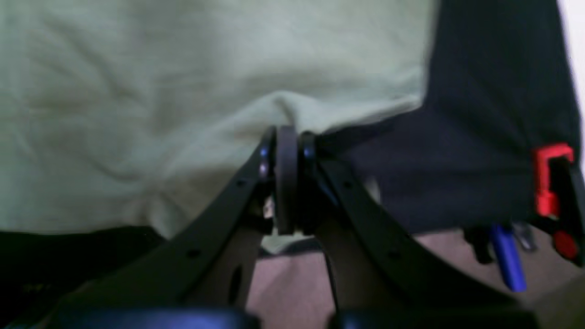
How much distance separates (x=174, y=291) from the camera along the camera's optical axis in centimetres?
4.7

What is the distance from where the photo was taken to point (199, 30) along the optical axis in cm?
18.0

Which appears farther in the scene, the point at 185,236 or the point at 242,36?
the point at 242,36

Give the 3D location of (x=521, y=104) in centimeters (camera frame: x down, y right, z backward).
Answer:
(-4.6, 17.4, -18.9)

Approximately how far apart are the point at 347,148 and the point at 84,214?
0.742 feet

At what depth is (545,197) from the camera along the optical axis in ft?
0.656

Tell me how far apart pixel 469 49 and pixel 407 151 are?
86 millimetres

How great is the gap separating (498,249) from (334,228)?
30.0 centimetres

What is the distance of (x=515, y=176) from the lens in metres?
0.201

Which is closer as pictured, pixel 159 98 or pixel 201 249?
pixel 201 249

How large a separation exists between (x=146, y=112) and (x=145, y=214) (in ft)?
0.279

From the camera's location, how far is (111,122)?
7.58 inches

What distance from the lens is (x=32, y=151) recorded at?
200 millimetres

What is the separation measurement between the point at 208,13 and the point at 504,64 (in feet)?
0.722

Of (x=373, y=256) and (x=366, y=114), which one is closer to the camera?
(x=373, y=256)

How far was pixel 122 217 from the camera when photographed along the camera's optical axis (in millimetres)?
210

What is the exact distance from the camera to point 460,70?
185 mm

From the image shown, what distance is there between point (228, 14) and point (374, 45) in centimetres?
10.7

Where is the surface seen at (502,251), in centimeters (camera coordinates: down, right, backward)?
(9.6, 23.0, -27.4)

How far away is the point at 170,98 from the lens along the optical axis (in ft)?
0.624

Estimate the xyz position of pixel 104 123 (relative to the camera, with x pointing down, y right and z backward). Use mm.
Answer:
(-32, -146, -193)
